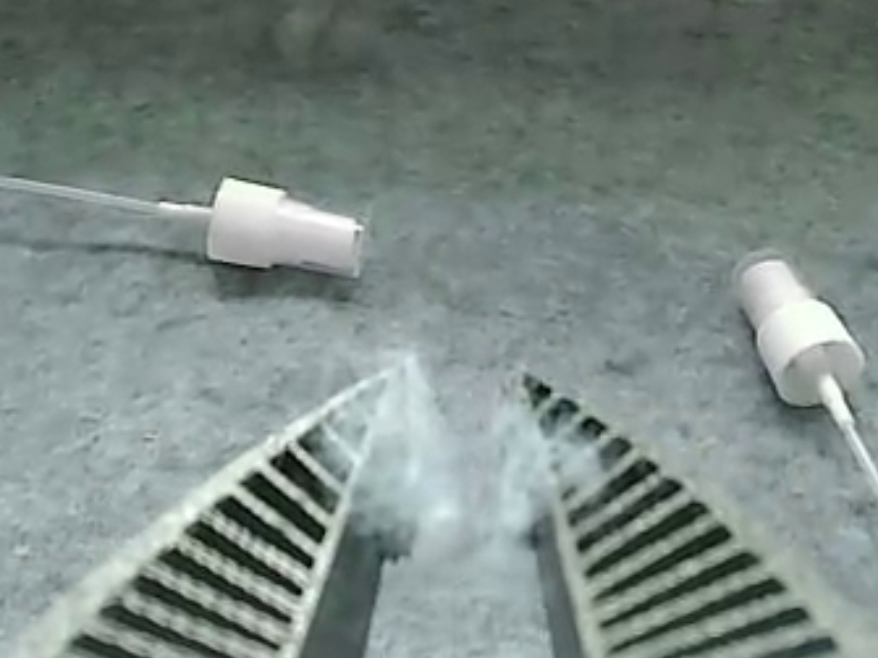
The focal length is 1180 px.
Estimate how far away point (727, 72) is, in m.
0.42
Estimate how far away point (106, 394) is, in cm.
29.4
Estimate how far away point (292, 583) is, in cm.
10.0
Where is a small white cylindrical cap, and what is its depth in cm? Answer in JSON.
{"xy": [260, 229], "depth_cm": 31.7}
